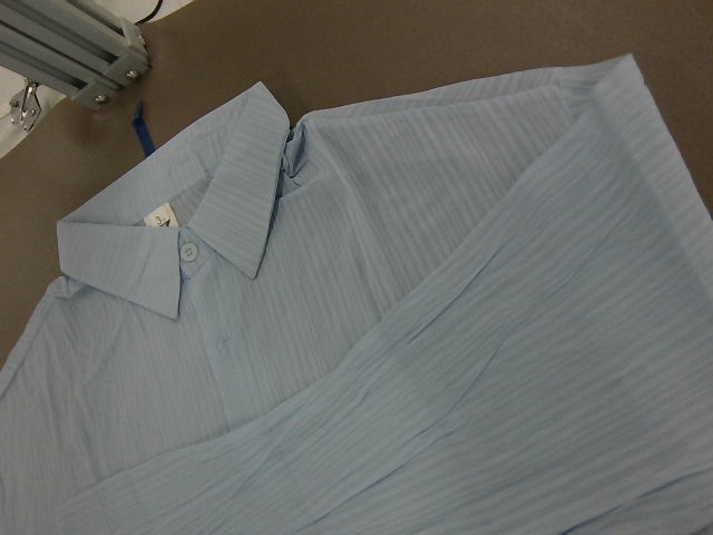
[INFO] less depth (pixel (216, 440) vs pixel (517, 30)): Pixel (517, 30)
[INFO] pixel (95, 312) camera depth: 38.0 centimetres
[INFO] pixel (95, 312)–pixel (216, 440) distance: 14.1 centimetres
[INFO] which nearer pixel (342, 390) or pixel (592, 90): Pixel (592, 90)
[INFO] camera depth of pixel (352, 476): 28.4 centimetres
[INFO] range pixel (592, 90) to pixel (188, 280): 26.3 centimetres
